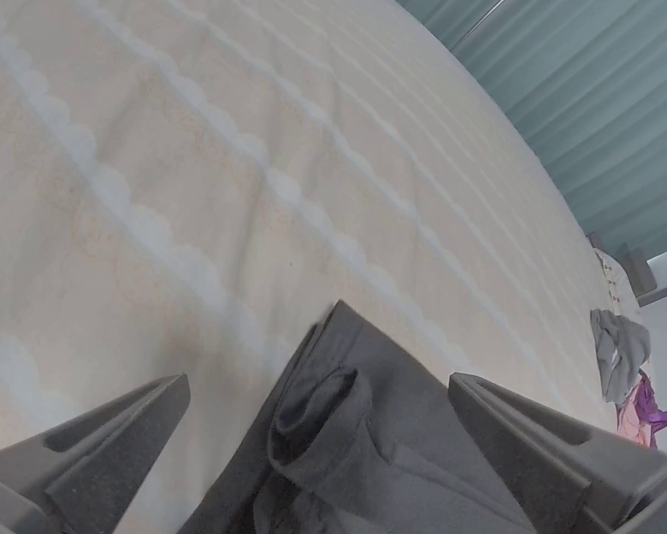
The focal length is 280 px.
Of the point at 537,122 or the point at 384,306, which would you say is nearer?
the point at 384,306

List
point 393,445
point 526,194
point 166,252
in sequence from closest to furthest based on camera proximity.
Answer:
point 166,252 → point 393,445 → point 526,194

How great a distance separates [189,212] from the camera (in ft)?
0.402

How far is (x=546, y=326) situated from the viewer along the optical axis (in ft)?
1.064

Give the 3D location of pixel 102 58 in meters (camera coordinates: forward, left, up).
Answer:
(0.112, 0.141, 0.125)

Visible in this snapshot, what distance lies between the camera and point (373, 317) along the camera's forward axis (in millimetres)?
165

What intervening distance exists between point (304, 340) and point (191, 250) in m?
0.068

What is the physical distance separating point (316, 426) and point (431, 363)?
94mm

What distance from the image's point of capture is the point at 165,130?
12.6 centimetres

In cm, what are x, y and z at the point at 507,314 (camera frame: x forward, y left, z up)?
(26.5, -18.0, -5.1)

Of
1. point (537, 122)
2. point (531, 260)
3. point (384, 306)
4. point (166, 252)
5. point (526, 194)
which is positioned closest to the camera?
point (166, 252)

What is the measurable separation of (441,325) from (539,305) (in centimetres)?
24.2

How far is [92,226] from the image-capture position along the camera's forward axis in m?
0.093

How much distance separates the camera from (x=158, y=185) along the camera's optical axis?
116 millimetres

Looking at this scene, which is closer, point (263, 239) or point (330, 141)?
point (263, 239)

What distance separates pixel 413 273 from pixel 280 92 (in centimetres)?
17.0

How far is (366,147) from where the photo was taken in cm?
22.8

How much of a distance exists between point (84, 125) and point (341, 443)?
19.5 cm

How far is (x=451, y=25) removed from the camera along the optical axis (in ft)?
3.384

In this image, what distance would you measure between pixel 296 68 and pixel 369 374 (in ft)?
0.825

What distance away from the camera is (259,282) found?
5.20 inches

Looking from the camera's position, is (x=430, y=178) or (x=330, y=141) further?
(x=430, y=178)

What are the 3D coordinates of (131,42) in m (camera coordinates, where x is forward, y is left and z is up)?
(0.128, 0.137, 0.150)
